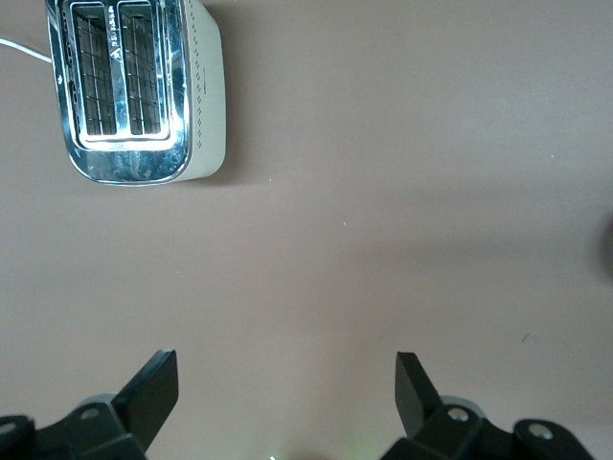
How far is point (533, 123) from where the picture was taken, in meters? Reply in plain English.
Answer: That's 0.567m.
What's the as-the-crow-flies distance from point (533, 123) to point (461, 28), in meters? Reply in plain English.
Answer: Just about 0.181m.
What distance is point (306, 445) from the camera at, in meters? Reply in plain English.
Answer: 0.686m.
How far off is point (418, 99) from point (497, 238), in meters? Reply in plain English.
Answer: Estimated: 0.258m.
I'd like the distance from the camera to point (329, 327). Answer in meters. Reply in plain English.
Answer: Estimated at 0.641m.
